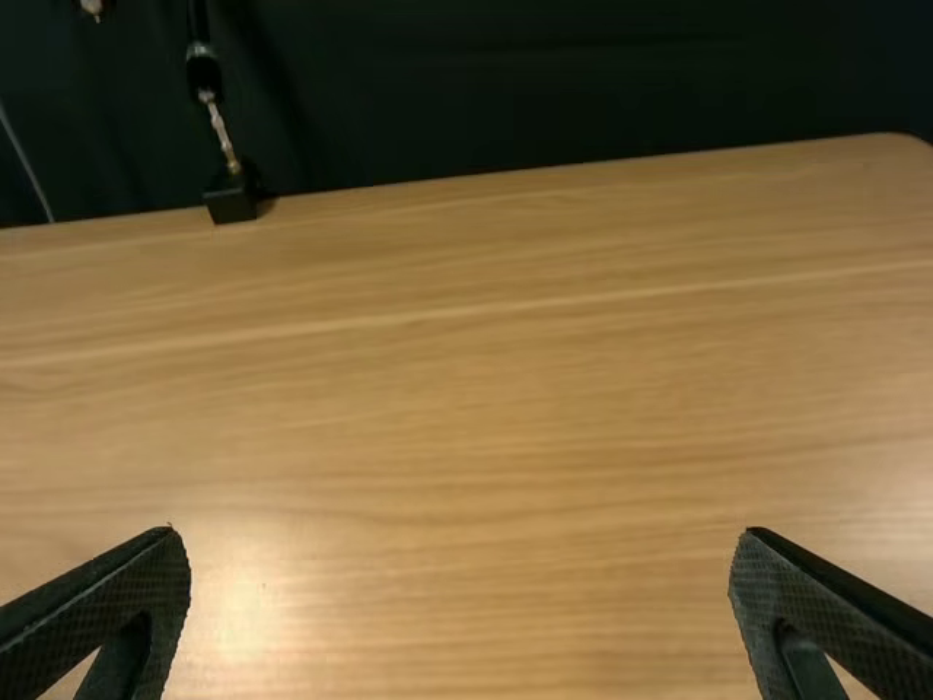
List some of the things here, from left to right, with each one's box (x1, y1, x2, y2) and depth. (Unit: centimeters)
- black curtain: [0, 0, 933, 225]; 64.4 cm
- black clamp mount: [185, 0, 261, 225]; 56.8 cm

